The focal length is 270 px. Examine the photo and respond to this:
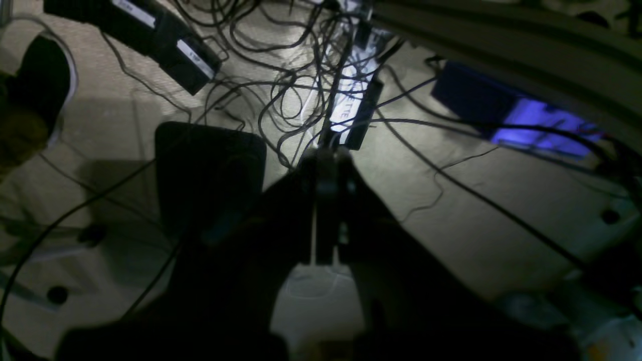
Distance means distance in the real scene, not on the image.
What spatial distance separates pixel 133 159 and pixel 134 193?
10.2cm

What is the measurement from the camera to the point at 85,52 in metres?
0.542

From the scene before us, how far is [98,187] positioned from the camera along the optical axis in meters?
0.722

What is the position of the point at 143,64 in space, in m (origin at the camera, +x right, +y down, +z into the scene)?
(-0.380, -0.247, 0.561)

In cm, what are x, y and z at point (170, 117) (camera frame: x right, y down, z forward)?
(-36.0, -15.4, 62.7)

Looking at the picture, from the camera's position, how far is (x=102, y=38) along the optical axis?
52.9 centimetres

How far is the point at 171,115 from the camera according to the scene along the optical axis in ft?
2.048

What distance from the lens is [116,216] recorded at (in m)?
0.764

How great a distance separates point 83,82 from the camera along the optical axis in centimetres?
57.4

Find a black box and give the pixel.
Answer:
[208,170]

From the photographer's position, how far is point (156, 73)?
22.55 inches

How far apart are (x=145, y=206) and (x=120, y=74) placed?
349mm

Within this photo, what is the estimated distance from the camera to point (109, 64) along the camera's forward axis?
55.7cm
